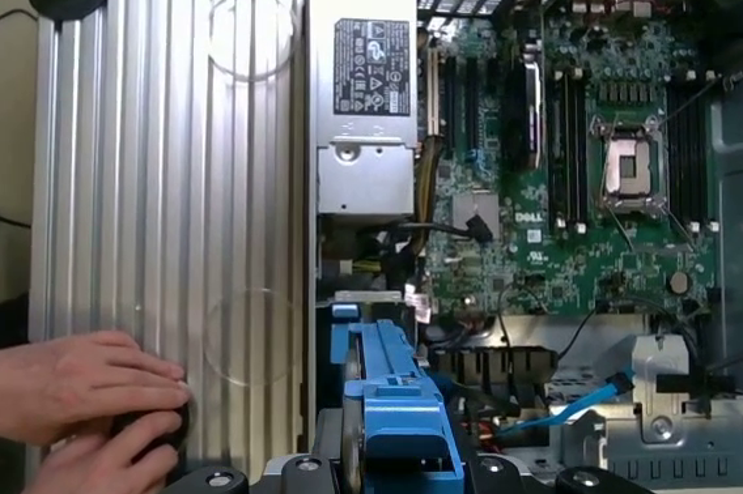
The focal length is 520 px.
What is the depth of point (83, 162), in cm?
48.6
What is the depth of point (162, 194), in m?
0.492
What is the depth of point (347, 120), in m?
0.334
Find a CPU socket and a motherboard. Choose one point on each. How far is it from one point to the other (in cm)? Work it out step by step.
CPU socket: pixel (633, 154), depth: about 50.3 cm
Motherboard: pixel (593, 196), depth: about 49.8 cm
Gap in the image plane: about 6.0 cm
Depth gap = 50.3 - 49.8 = 0.5 cm
Distance = sqrt(gap in the image plane^2 + depth gap^2) = sqrt(6.0^2 + 0.5^2) = 6.0 cm
